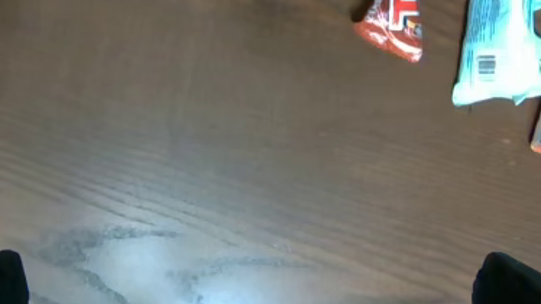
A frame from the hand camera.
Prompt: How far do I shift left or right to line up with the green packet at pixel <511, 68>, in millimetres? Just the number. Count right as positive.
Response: 183

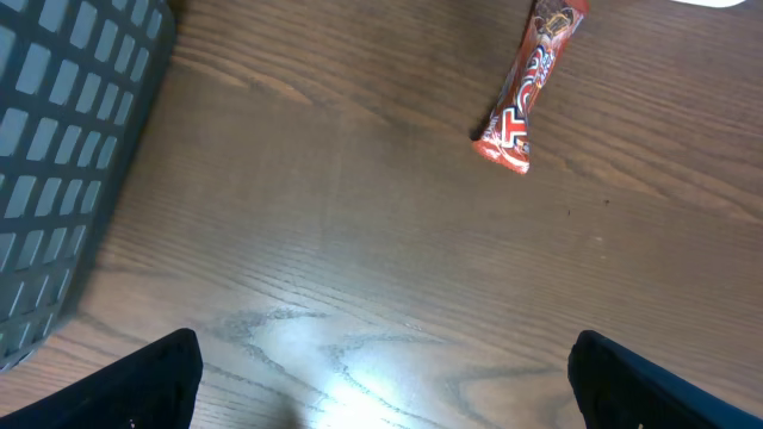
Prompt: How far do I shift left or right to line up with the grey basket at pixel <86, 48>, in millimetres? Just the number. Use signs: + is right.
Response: -185

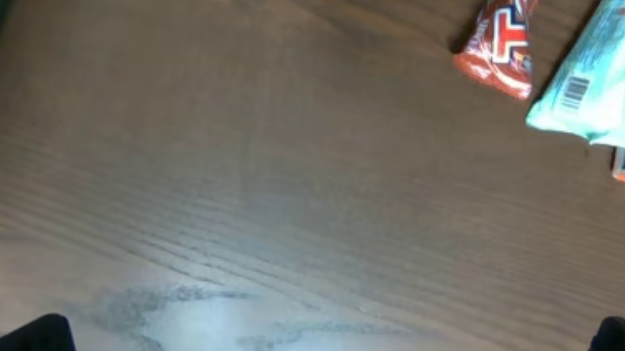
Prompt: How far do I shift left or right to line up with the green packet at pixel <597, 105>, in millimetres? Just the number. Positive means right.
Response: 165

